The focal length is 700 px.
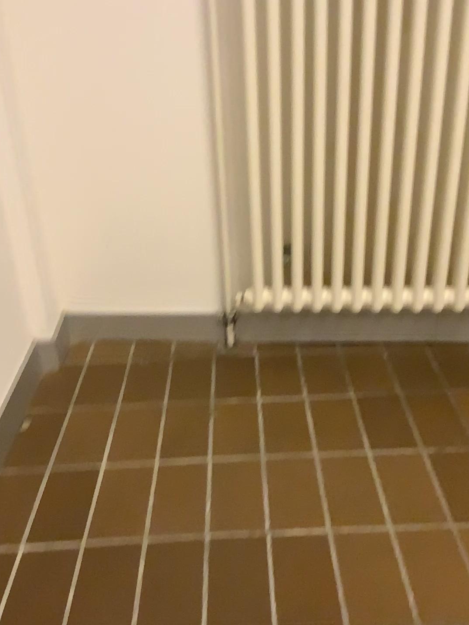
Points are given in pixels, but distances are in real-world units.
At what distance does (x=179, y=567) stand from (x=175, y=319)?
0.82 meters

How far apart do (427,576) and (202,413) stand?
0.60m

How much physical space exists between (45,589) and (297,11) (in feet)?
3.78

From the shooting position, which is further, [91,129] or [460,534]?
[91,129]

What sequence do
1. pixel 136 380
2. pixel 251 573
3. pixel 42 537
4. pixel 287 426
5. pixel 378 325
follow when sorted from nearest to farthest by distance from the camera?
pixel 251 573 < pixel 42 537 < pixel 287 426 < pixel 136 380 < pixel 378 325

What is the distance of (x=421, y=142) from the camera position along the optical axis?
1477mm

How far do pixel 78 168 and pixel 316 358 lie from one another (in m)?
0.72

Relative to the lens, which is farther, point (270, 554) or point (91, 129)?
point (91, 129)

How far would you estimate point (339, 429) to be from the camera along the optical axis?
1412 mm

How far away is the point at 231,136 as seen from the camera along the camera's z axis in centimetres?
158

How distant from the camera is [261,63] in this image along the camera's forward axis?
1449mm

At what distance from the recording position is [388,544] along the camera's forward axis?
1.12 meters

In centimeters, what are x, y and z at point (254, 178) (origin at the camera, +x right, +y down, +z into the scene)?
(5, -30, 158)

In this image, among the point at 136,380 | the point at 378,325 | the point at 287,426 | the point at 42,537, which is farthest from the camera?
the point at 378,325

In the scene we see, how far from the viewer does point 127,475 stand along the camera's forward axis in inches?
51.6

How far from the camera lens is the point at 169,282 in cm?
178

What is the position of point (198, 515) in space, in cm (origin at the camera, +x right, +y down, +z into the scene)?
(-6, 35, 121)

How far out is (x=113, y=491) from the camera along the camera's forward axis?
1.27 meters

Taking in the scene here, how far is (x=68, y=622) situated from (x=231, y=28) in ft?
3.85

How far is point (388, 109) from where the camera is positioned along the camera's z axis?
57.4 inches

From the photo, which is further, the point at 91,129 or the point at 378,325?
the point at 378,325

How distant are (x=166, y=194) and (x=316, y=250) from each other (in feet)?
1.24

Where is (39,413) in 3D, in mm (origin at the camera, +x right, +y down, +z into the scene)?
(-423, 219, 1508)
